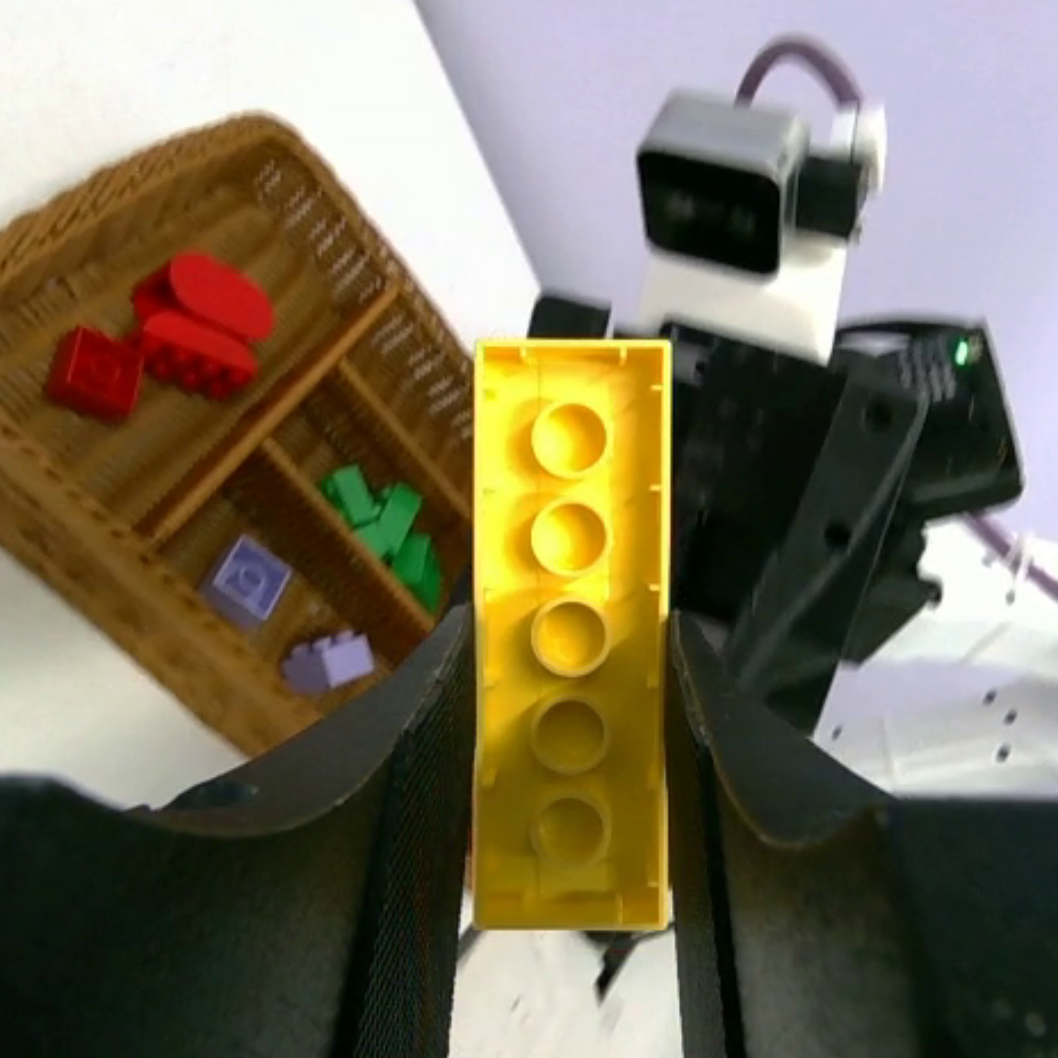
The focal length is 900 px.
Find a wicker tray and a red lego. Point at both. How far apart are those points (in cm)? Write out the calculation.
Wicker tray: pixel (53, 270), depth ≈ 40.5 cm
Red lego: pixel (94, 379), depth ≈ 40.3 cm
Offset in the image plane ≈ 5.5 cm
Depth offset = 40.5 - 40.3 = 0.2 cm
Straight-line distance = √(offset in the image plane² + depth offset²) = √(5.5² + 0.2²) = 5.5 cm
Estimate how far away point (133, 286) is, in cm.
45.5
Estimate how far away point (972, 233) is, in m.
0.736
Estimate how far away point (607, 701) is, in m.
0.139
